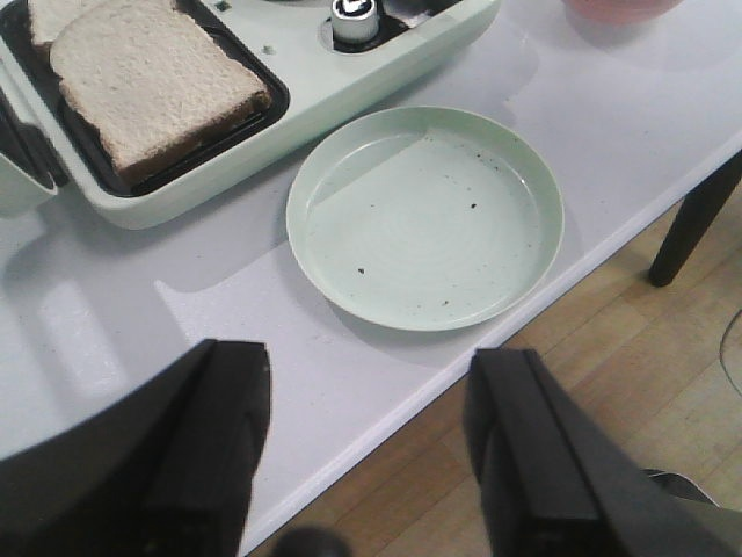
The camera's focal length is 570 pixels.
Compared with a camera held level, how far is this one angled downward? 61 degrees.
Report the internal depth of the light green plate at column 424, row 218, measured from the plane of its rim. 1.5 centimetres.
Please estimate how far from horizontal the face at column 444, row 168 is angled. 0 degrees.
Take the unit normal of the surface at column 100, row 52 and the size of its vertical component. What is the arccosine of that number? 5 degrees.
